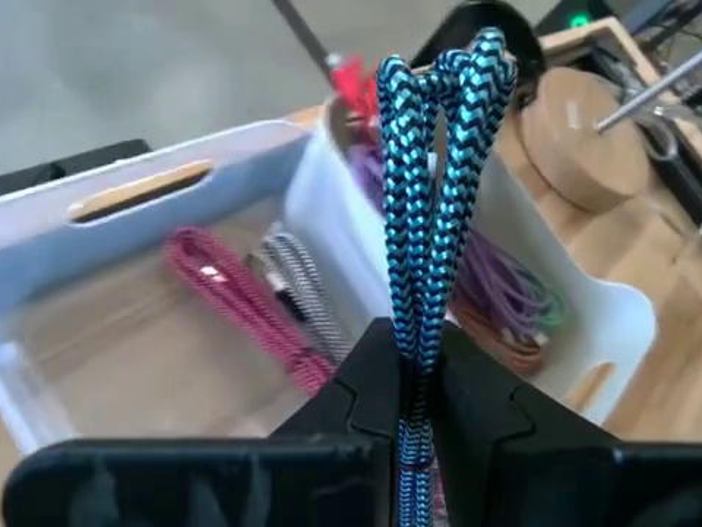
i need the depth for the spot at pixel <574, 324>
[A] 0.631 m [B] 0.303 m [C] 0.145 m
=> B
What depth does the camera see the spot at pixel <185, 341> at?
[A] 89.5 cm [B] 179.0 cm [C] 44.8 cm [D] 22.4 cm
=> D
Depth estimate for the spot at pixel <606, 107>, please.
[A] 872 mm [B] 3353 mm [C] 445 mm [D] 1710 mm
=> C
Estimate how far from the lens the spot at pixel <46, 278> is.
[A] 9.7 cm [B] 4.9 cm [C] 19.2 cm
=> C
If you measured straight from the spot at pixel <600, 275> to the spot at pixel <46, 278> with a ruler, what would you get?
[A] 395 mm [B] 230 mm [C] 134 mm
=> A
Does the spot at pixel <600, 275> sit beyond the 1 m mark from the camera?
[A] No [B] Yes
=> A
